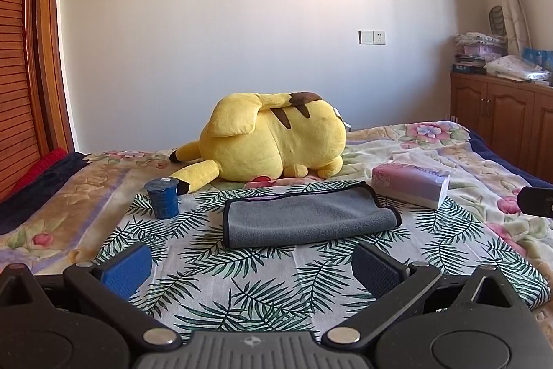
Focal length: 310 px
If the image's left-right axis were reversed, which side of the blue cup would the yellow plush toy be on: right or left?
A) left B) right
A)
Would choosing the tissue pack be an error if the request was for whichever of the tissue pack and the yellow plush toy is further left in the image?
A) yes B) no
A)
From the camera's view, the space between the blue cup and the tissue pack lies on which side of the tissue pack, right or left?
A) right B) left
B)
